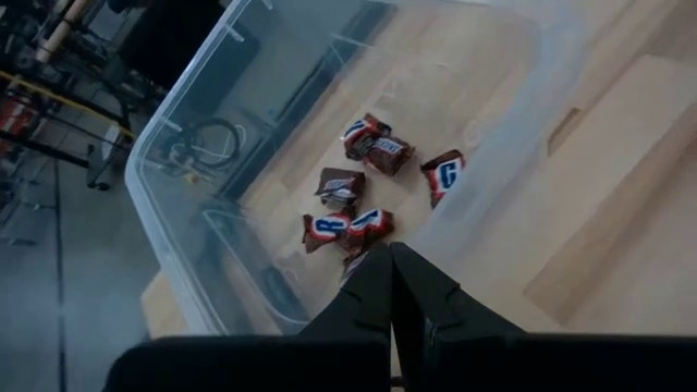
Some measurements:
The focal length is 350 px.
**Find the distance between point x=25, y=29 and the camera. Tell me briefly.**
2.10 metres or so.

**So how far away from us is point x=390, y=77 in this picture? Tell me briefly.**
0.35 metres.

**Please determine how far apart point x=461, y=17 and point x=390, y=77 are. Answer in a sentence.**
The distance is about 0.08 metres.

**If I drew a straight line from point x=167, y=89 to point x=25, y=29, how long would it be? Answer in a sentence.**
The distance is about 0.94 metres.

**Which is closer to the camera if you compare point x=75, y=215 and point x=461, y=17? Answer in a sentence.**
Point x=461, y=17 is nearer the lens.

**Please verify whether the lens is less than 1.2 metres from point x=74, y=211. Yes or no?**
no

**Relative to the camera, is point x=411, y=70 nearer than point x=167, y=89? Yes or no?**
yes

